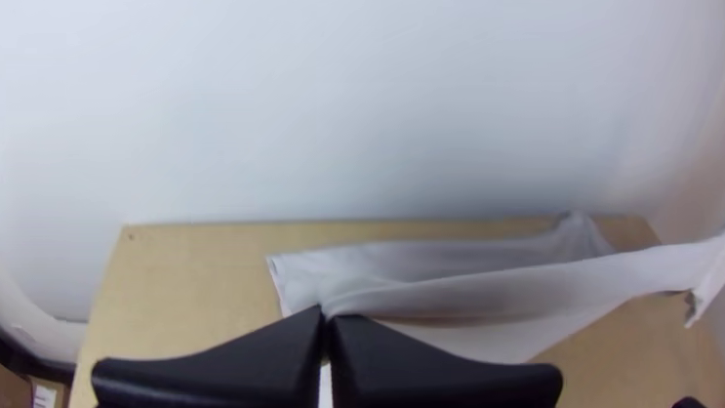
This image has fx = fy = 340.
What's the distance to the surface at (223, 39) from the camera position? 32.3 centimeters
Depth to the surface at (62, 274), please. 48.8 centimeters
How far does the surface at (275, 27) lie from the point of view of this shot? 33.0 centimeters
Which sits closer to the camera, the surface at (437, 228) or the surface at (166, 20), in this frame? the surface at (166, 20)
